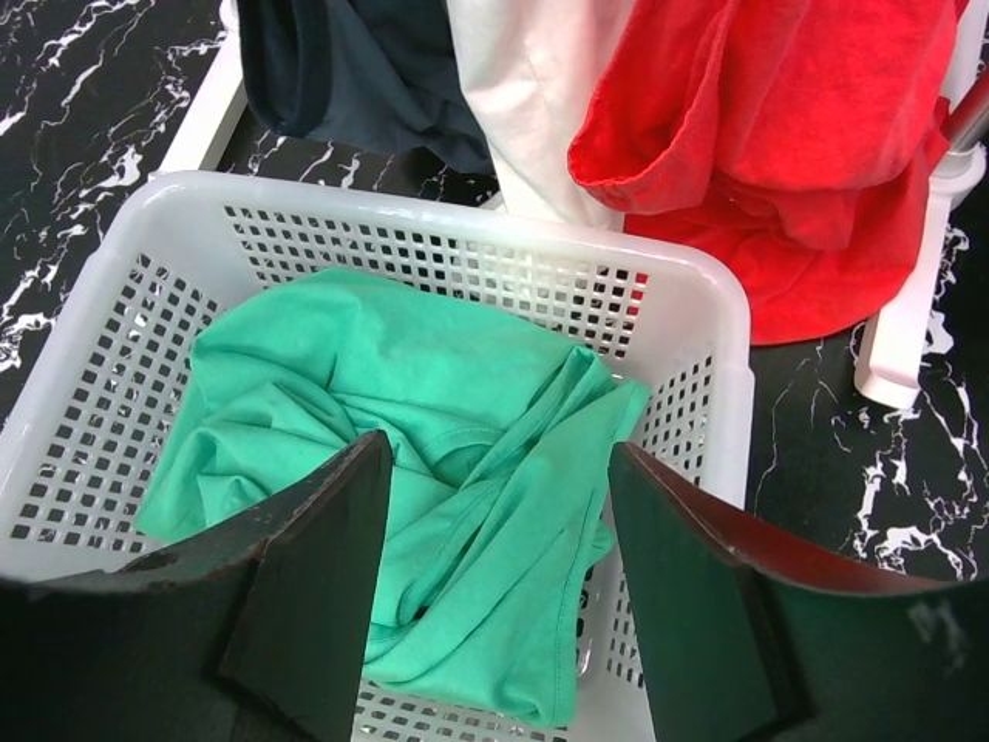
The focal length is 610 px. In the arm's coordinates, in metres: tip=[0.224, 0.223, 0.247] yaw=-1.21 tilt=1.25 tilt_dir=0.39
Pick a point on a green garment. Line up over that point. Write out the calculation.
Green garment: pixel (502, 416)
Spot straight below the gripper: (525, 530)
Error right in the image ≈ -0.011 m
Error up in the image ≈ 0.061 m
Image right, in the arm's axes = (cos(yaw), sin(yaw)) = (cos(-1.21), sin(-1.21)) = (0.353, -0.936)
Image up, in the arm's axes = (-sin(yaw), cos(yaw)) = (0.936, 0.353)
Move = error right × image right + error up × image up = -0.011 × (0.353, -0.936) + 0.061 × (0.936, 0.353) = (0.053, 0.032) m
Target = tip + move = (0.224, 0.223) + (0.053, 0.032) = (0.277, 0.255) m
Distance to move = √(0.053² + 0.032²) = 0.062 m
Lined up before moving (within 0.02 m)? 0.062 ≥ 0.02, so no
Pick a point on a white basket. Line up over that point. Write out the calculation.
White basket: pixel (197, 240)
Spot straight below the gripper: (525, 530)
Error right in the image ≈ -0.196 m
Error up in the image ≈ 0.174 m
Image right, in the arm's axes = (cos(yaw), sin(yaw)) = (cos(-1.21), sin(-1.21)) = (0.353, -0.936)
Image up, in the arm's axes = (-sin(yaw), cos(yaw)) = (0.936, 0.353)
Move = error right × image right + error up × image up = -0.196 × (0.353, -0.936) + 0.174 × (0.936, 0.353) = (0.094, 0.245) m
Target = tip + move = (0.224, 0.223) + (0.094, 0.245) = (0.318, 0.468) m
Distance to move = √(0.094² + 0.245²) = 0.262 m
Lined up before moving (within 0.02 m)? 0.262 ≥ 0.02, so no
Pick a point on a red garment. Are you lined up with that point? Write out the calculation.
Red garment: pixel (761, 132)
Spot straight below the gripper: (525, 530)
Error right in the image ≈ 0.104 m
Error up in the image ≈ 0.145 m
Image right, in the arm's axes = (cos(yaw), sin(yaw)) = (cos(-1.21), sin(-1.21)) = (0.353, -0.936)
Image up, in the arm's axes = (-sin(yaw), cos(yaw)) = (0.936, 0.353)
Move = error right × image right + error up × image up = 0.104 × (0.353, -0.936) + 0.145 × (0.936, 0.353) = (0.172, -0.046) m
Target = tip + move = (0.224, 0.223) + (0.172, -0.046) = (0.396, 0.177) m
Distance to move = √(0.172² + (-0.046)²) = 0.178 m
Lined up (within 0.02 m)? 0.178 ≥ 0.02, so no
